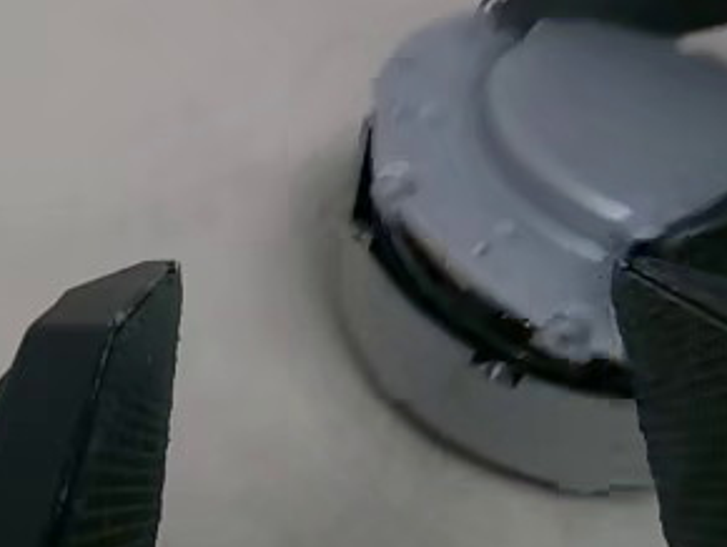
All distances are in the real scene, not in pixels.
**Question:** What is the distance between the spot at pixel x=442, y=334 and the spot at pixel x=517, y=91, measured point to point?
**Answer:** 0.040 m

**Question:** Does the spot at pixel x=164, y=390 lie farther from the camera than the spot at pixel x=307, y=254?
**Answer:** No

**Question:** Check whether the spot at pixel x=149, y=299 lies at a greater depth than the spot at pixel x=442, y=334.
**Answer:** No

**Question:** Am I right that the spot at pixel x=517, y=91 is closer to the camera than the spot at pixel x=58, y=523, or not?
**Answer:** No

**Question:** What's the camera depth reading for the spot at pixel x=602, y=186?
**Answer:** 0.144 m

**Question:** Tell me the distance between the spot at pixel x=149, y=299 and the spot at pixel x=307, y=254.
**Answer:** 0.109 m

